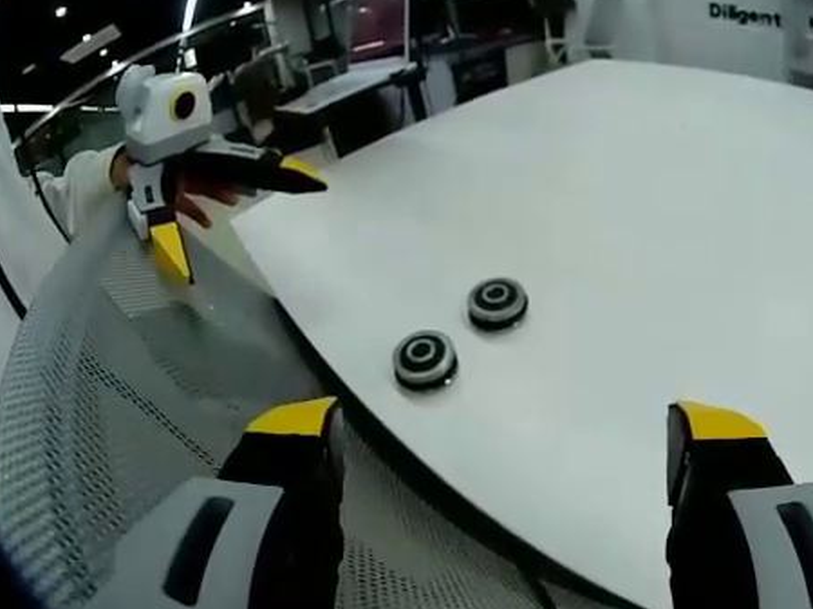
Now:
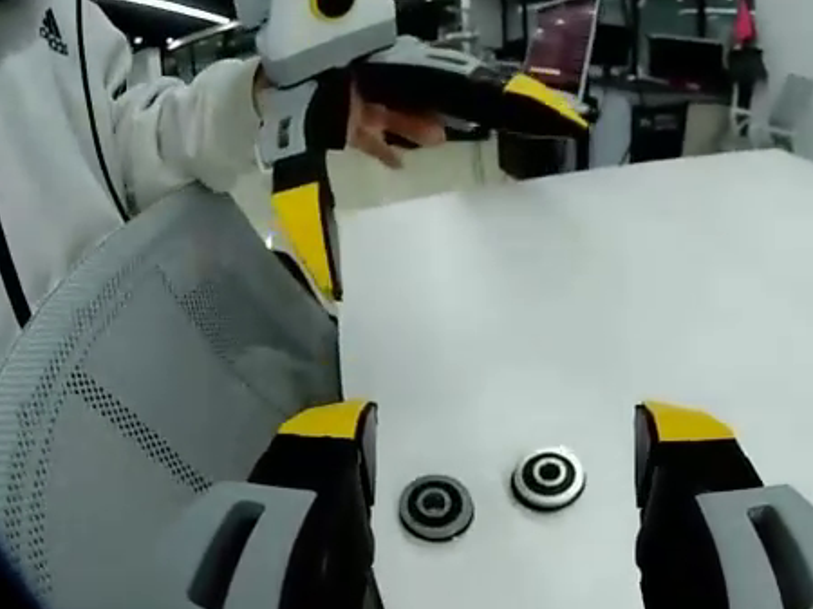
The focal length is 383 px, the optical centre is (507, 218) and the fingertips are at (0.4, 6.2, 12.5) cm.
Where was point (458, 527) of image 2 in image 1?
[447, 366]
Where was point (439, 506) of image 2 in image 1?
[426, 353]
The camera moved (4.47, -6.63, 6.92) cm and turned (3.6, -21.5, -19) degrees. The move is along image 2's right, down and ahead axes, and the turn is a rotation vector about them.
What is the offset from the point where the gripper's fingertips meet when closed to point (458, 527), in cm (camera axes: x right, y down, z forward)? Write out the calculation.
Same point in image 1: (447, 366)
Lens distortion: too large to triangulate
Estimated depth ≈ 15.4 cm
Right of the camera ≈ -2.6 cm
Down from the camera ≈ 16.5 cm
Offset = (right, down, depth) − fingertips = (-2.6, 16.5, 15.4) − (0.4, 6.2, 12.5) = (-3.0, 10.3, 2.9) cm
Would the fingertips close on that exact spot? no
